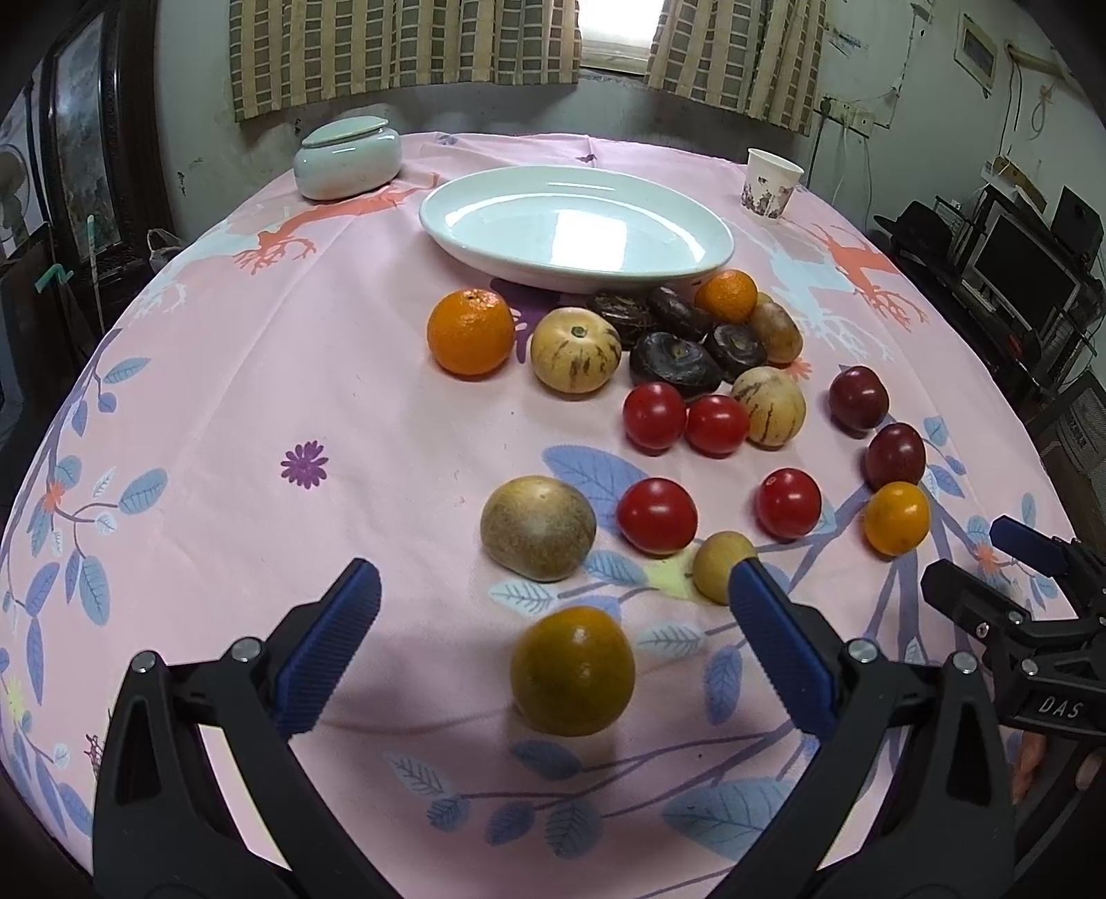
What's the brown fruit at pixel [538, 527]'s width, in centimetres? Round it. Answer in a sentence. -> The real width of the brown fruit at pixel [538, 527] is roughly 4 centimetres.
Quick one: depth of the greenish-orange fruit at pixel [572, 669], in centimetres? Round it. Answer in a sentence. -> The greenish-orange fruit at pixel [572, 669] is at a depth of 10 centimetres.
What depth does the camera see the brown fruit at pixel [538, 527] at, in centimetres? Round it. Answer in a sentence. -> In this image, the depth of the brown fruit at pixel [538, 527] is roughly 14 centimetres.
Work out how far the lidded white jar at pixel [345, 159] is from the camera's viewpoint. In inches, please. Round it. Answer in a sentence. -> The estimated depth of the lidded white jar at pixel [345, 159] from the camera is 14 inches.
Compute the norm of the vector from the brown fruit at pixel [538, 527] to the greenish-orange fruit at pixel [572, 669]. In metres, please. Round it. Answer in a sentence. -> The 3D distance between the brown fruit at pixel [538, 527] and the greenish-orange fruit at pixel [572, 669] comes to 0.05 metres.
